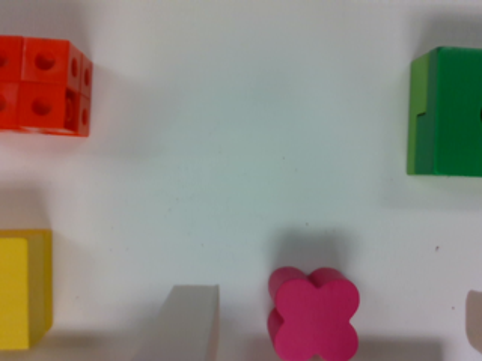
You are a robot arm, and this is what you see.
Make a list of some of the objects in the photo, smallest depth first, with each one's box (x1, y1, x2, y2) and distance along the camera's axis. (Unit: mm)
red cube block: [0, 36, 23, 81], 196 mm
red cube block: [0, 83, 20, 129], 196 mm
red cube block: [18, 83, 81, 135], 199 mm
red cube block: [21, 38, 83, 92], 200 mm
yellow block: [0, 230, 53, 350], 205 mm
pink flower-shaped block: [268, 268, 360, 361], 215 mm
green block: [407, 47, 482, 176], 216 mm
red cube block: [77, 96, 90, 137], 224 mm
red cube block: [80, 56, 93, 99], 224 mm

